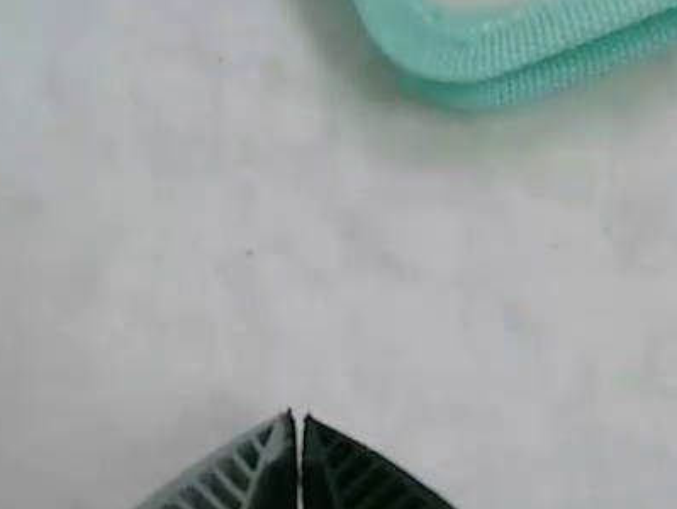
- Less than 8 cm between the lens and point 143,340?
- Nope
- Depth estimate for point 618,2, please.
- That's 15.6 cm.
- Depth to point 365,182, please.
- It's roughly 16.3 cm from the lens.
- What's the range from the camera to point 38,341?
- Maybe 16.9 cm.
- What depth does the camera see point 304,36 at?
- The depth is 17.3 cm.
- depth of point 145,87
- The camera is 17.8 cm from point 145,87.
